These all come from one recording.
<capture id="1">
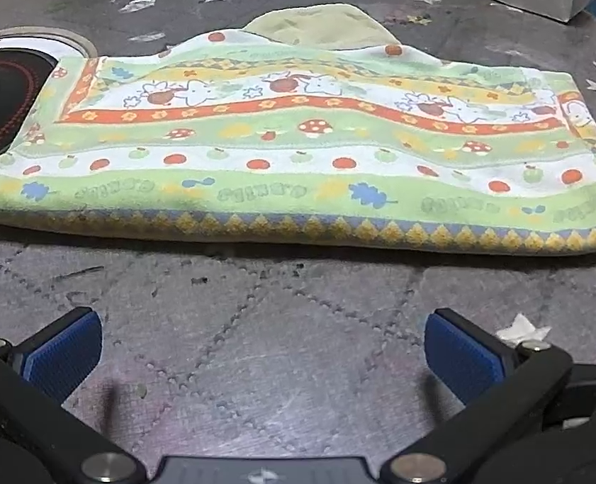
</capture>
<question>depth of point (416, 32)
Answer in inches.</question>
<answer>around 14.9 inches</answer>
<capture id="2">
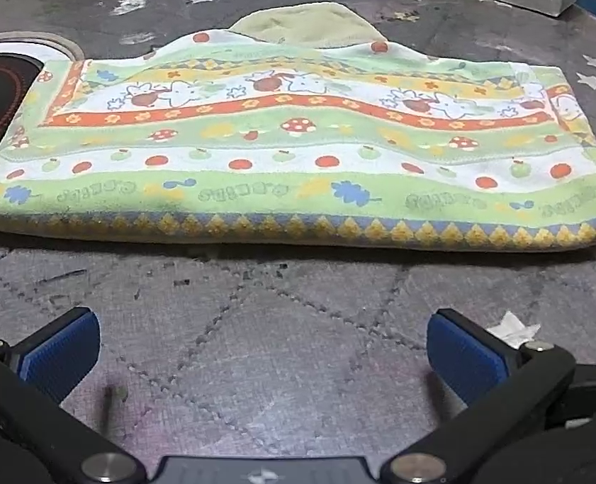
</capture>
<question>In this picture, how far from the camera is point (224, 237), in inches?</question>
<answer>around 8.1 inches</answer>
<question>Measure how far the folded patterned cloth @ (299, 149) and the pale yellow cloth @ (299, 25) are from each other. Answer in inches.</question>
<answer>around 6.1 inches</answer>
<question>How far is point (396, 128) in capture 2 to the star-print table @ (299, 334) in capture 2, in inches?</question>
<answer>around 4.4 inches</answer>
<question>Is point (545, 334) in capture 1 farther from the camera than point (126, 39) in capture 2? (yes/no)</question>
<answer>no</answer>
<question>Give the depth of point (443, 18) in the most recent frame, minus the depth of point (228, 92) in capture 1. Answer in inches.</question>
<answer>5.4 inches</answer>
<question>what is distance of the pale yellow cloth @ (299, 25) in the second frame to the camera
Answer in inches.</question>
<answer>around 13.1 inches</answer>
